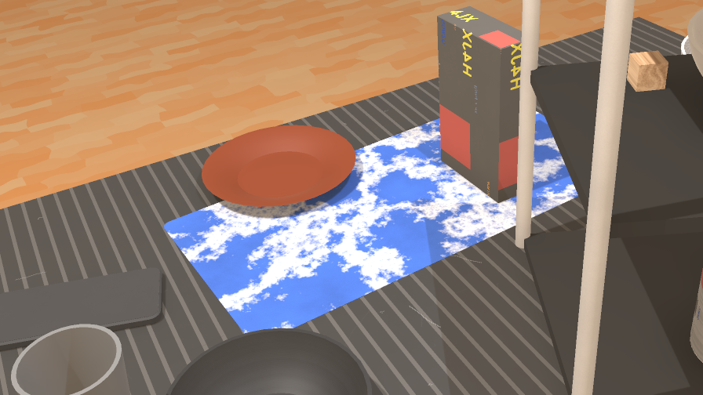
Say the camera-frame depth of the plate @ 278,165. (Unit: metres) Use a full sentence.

Along the camera's viewing axis, the plate @ 278,165 is 0.884 m out.

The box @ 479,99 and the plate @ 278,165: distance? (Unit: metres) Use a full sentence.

The box @ 479,99 and the plate @ 278,165 sit about 0.232 m from each other.

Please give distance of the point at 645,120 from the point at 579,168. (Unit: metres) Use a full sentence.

The vector from the point at 645,120 to the point at 579,168 has a length of 0.078 m.

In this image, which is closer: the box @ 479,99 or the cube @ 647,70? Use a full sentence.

For the box @ 479,99 versus the cube @ 647,70, closer to the camera is the cube.

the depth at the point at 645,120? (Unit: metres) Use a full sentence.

Measured from the camera, the point at 645,120 is 0.570 m away.

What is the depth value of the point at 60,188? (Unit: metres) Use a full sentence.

The distance between the lens and the point at 60,188 is 2.069 m.

